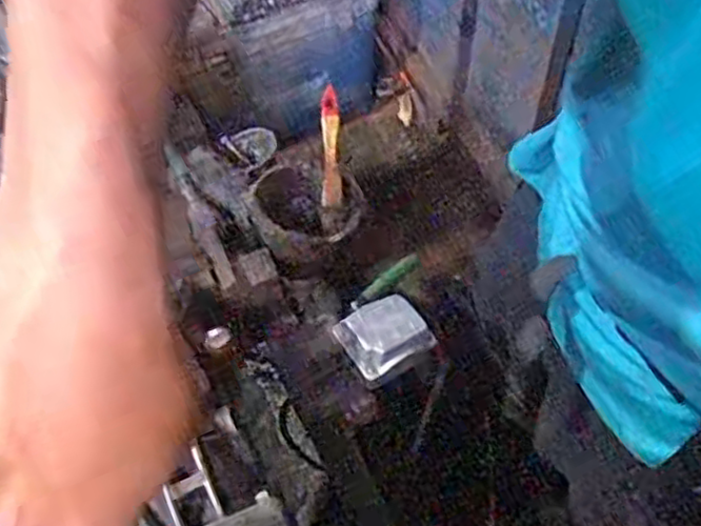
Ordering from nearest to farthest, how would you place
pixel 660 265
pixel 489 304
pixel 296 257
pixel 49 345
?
pixel 49 345, pixel 660 265, pixel 296 257, pixel 489 304

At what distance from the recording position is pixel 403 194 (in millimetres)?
833

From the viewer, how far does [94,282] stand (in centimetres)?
20.7

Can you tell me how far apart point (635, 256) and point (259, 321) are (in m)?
0.484

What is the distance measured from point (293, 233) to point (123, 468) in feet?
1.830

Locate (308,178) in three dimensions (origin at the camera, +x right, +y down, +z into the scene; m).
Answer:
(-0.047, -0.096, 0.807)

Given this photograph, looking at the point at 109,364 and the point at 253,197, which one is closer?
the point at 109,364

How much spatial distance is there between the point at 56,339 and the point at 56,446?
0.116 ft

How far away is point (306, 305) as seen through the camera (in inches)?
31.29

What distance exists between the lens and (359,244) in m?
0.811

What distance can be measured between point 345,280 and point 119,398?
59.7cm

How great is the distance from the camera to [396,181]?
2.751ft

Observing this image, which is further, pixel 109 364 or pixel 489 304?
pixel 489 304

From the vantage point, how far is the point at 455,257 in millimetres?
846

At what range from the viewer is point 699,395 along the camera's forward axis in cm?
38.6

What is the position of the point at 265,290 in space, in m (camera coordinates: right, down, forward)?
(-0.091, 0.030, 0.765)

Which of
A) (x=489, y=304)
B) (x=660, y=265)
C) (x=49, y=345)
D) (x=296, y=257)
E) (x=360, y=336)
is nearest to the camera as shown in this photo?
(x=49, y=345)

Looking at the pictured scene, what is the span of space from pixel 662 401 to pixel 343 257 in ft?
1.430

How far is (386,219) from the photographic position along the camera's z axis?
823mm

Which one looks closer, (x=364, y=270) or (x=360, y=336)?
(x=360, y=336)

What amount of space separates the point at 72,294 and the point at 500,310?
2.370 feet

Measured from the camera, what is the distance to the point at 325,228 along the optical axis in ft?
2.615

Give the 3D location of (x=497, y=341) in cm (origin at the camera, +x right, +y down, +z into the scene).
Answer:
(18.4, 9.8, 89.4)
